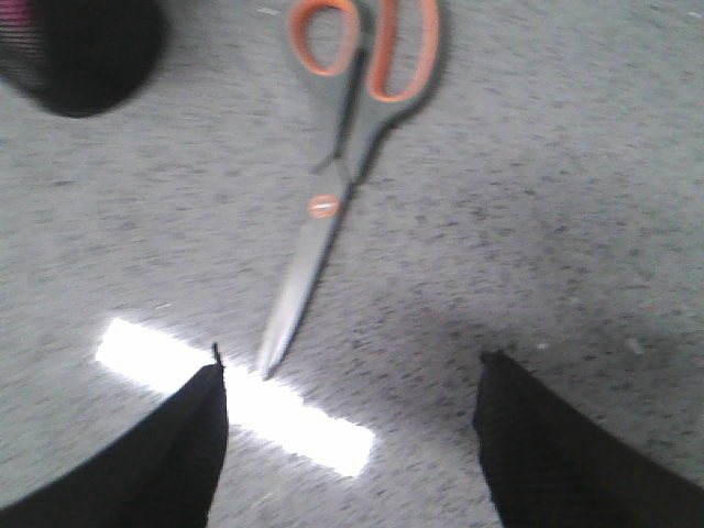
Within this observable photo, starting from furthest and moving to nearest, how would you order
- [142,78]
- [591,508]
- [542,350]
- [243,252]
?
[142,78]
[243,252]
[542,350]
[591,508]

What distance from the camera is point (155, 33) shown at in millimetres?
273

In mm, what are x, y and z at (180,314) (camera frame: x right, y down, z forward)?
(-82, 29, 254)

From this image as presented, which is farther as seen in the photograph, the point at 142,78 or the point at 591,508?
the point at 142,78

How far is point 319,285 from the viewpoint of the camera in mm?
249

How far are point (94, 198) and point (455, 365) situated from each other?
19.2cm

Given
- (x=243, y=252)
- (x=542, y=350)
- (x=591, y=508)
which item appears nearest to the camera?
(x=591, y=508)

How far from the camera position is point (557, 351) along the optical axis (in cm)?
23.4

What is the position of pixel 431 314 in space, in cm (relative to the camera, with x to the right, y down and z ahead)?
(3.4, 2.8, 24.2)

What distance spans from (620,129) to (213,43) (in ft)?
0.66

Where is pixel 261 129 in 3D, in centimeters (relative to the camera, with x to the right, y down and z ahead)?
(-4.7, -6.1, 26.5)

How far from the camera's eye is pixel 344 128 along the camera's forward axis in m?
0.25

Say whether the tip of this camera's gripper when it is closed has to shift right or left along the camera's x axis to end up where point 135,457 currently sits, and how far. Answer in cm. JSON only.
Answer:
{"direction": "left", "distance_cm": 3.3}

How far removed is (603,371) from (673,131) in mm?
112

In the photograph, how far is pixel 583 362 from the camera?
0.23 m

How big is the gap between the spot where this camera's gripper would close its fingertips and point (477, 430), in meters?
0.03

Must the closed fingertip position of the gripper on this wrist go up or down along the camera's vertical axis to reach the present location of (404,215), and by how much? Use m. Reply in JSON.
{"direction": "up", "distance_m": 0.049}

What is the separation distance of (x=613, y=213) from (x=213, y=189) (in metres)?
0.18

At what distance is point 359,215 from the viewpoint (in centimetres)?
25.3

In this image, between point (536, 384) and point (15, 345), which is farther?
point (15, 345)

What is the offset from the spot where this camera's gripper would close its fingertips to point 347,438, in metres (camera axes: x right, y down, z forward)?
(-0.005, 0.050, 0.120)

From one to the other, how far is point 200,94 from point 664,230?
227mm

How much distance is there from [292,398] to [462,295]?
3.52 inches

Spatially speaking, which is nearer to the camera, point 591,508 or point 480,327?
point 591,508

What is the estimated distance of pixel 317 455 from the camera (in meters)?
0.24

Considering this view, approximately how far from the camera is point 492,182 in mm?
249

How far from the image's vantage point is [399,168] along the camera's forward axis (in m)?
0.26
